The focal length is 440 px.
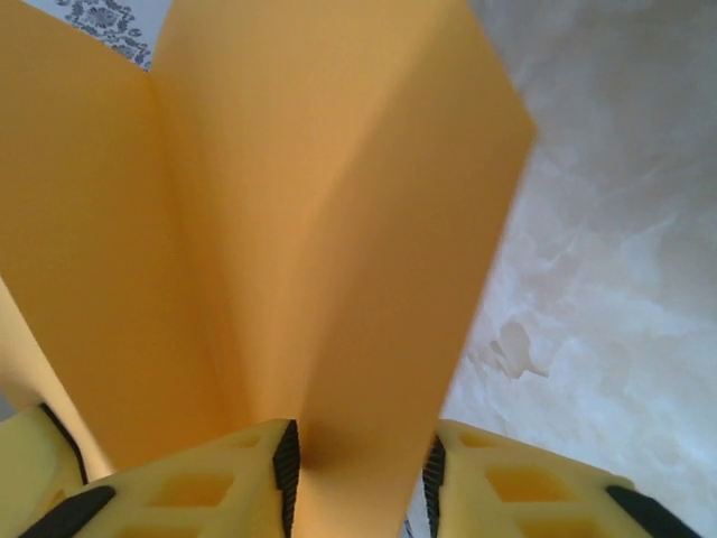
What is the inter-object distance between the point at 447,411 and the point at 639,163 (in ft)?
0.84

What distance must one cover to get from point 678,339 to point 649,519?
79mm

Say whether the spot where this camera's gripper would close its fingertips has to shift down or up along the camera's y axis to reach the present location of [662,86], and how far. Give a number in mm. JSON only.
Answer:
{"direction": "up", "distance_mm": 79}

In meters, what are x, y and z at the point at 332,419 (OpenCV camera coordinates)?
(-0.006, 0.031, 0.092)

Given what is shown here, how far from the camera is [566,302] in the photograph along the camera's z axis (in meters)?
0.16

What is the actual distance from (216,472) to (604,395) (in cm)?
13.6

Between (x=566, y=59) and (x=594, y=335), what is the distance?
88mm

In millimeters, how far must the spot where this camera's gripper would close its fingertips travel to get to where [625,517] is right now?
50

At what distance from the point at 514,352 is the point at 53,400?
0.588ft

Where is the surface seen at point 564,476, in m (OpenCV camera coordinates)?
(0.031, 0.031, 0.066)

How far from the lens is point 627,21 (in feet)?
0.35

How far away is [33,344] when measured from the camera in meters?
0.09

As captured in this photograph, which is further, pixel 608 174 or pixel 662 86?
pixel 608 174

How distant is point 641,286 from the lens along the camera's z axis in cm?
12.4

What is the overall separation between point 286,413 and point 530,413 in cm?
14.7

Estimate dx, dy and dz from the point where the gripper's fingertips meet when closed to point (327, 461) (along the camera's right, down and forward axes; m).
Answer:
(-0.007, 0.005, 0.001)

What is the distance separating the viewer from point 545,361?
18.3 cm

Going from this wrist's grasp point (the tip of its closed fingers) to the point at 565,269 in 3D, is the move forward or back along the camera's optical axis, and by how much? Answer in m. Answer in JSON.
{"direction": "forward", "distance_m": 0.061}

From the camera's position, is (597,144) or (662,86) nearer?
(662,86)

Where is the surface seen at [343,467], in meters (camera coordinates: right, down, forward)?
(-0.003, 0.041, 0.092)

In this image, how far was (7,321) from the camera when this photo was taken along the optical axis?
0.309 feet

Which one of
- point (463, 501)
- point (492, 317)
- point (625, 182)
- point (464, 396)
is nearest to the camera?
point (463, 501)

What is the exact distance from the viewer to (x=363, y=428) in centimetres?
8.9

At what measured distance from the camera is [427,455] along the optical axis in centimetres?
8.2

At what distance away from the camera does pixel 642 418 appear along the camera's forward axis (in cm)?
13.8

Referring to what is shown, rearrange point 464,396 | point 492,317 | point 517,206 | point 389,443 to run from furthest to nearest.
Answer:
point 464,396, point 492,317, point 517,206, point 389,443

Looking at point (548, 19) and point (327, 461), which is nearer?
point (327, 461)
